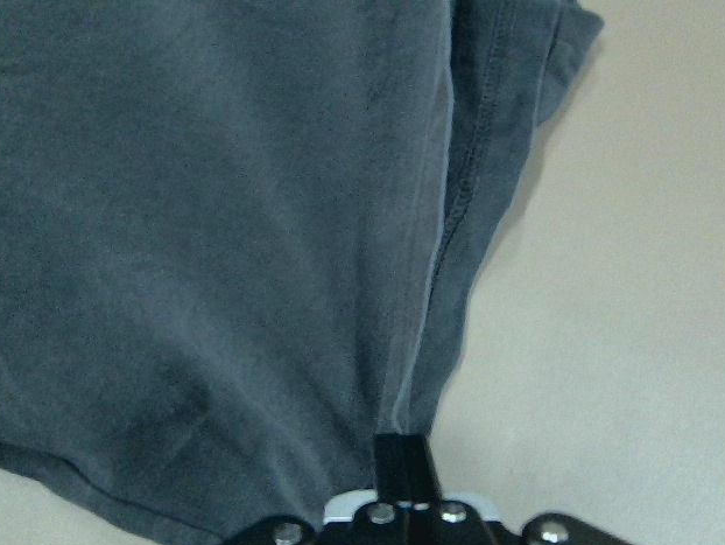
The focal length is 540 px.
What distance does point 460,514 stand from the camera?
107 mm

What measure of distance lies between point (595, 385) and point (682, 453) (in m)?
0.04

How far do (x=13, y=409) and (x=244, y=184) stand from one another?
4.44 inches

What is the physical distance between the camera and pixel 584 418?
0.20 metres

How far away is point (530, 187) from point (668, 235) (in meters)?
0.06

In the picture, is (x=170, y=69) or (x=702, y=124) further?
(x=702, y=124)

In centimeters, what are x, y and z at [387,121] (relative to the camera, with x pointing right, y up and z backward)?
(0.9, 5.5, -19.7)

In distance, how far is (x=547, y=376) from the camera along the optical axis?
0.682ft

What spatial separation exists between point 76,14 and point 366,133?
5.03 inches

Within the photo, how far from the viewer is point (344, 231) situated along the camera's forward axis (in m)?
0.19

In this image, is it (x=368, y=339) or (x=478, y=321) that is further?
(x=478, y=321)

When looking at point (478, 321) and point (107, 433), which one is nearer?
point (107, 433)

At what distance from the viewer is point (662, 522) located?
0.652ft

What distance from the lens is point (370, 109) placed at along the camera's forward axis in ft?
0.65

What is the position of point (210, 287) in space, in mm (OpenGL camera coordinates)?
(-55, -5, -193)

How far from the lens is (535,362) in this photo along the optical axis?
209 millimetres

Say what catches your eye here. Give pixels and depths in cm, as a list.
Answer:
- stitched hem (465, 201): 20.4 cm

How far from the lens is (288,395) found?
182mm
